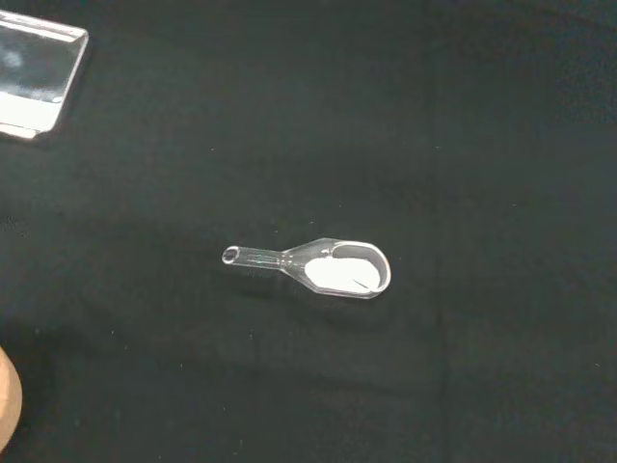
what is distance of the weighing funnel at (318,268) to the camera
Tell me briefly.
Approximately 37.4 cm.
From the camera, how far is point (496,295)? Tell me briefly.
About 40.7 cm.
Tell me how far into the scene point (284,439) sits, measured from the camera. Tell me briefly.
That's 32.6 cm.
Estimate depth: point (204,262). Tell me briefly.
It's 36.7 cm away.
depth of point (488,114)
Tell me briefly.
49.6 cm or so.
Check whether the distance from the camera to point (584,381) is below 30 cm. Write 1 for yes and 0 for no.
0
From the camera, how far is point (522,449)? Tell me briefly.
Looks like 35.5 cm.
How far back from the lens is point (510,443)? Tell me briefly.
Roughly 35.6 cm from the viewpoint.
